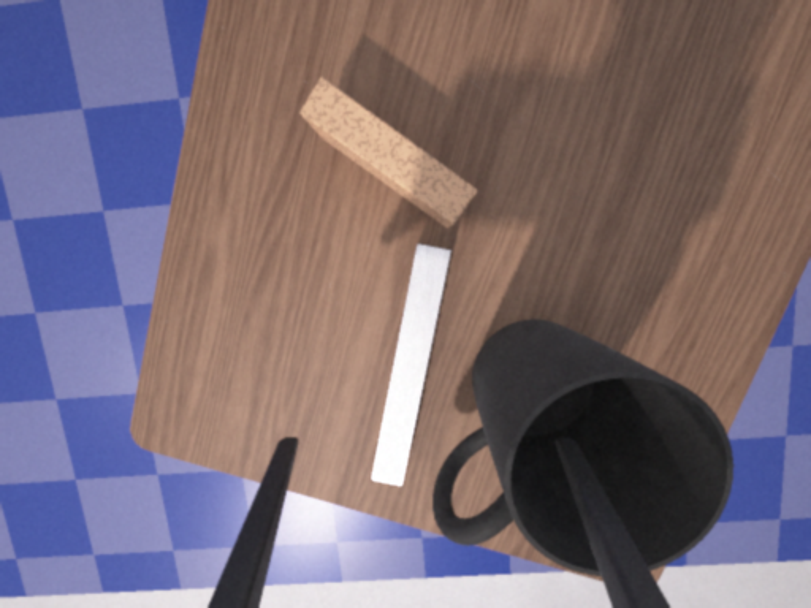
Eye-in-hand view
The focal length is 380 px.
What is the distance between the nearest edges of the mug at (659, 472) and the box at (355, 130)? 66 mm.
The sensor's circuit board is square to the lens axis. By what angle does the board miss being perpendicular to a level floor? 81 degrees.
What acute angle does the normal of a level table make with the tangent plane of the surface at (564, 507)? 1 degree.
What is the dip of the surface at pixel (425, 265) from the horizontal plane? 0 degrees.
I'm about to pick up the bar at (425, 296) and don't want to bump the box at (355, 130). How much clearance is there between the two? 12 mm.
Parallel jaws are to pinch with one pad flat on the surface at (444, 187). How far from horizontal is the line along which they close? 90 degrees.
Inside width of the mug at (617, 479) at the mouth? 73 mm.
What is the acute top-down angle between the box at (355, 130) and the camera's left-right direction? 35 degrees.
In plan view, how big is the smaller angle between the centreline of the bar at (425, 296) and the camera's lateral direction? 79 degrees.
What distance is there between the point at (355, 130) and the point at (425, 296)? 88 mm.
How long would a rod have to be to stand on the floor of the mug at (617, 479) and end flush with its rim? 94 mm.
